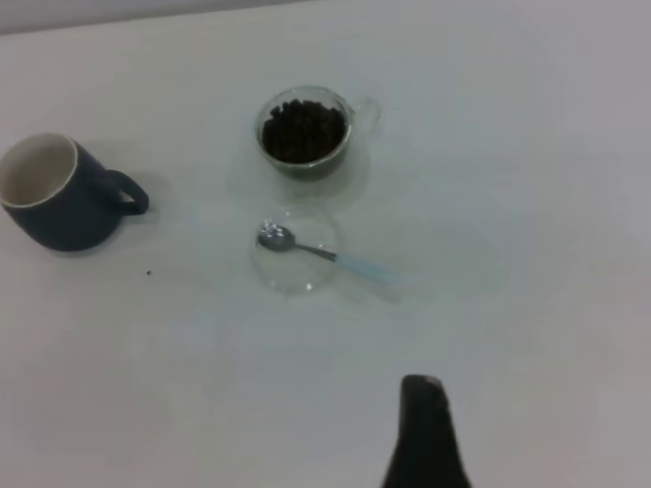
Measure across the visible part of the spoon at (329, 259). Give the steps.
True size: about 12.5 cm
Endpoints: (260, 231), (385, 283)
Size in pixels = sqrt((385 - 260)^2 + (283 - 231)^2) = 135 px
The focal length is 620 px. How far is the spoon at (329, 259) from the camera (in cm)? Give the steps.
Depth = focal length * true size / size in pixels = 620 * 12.5 / 135 = 57.4 cm
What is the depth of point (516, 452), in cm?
45.8
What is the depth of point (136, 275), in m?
0.575
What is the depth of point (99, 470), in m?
0.500
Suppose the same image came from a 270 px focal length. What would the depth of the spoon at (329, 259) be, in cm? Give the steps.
Depth = focal length * true size / size in pixels = 270 * 12.5 / 135 = 25.0 cm
